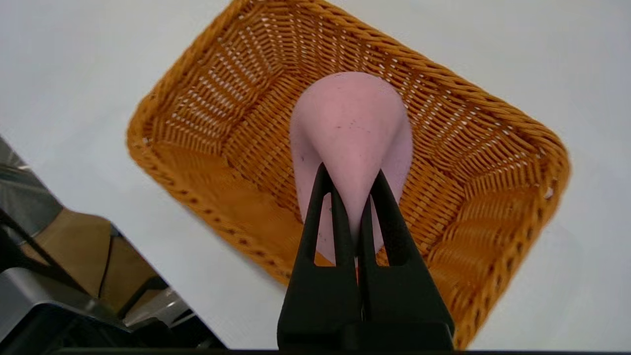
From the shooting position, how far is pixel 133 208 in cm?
38.0

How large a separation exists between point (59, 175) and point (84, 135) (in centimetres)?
6.0

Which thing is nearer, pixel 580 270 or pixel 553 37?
pixel 580 270

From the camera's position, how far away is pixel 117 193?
1.267 ft

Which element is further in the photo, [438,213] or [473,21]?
[473,21]

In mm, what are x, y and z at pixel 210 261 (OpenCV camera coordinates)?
(-86, 82, 361)

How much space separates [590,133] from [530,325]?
0.823ft

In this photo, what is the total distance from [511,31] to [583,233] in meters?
0.276

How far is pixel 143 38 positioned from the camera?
0.446 metres

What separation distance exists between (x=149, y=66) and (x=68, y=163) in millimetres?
169

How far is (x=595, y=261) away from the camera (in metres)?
0.336

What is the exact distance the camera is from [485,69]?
1.295ft

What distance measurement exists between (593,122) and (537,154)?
0.206 metres

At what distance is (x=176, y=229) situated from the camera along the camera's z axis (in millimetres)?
372

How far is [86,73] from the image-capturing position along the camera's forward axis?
17.03 inches

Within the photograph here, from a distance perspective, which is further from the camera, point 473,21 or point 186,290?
point 473,21

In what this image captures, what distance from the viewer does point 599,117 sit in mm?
377

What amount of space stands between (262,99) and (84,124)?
0.246 meters

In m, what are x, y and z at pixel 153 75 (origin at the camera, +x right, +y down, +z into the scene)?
(-0.183, -0.155, 0.426)

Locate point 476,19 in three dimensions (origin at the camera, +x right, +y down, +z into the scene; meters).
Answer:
(0.261, -0.232, 0.416)

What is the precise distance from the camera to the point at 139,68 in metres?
0.432
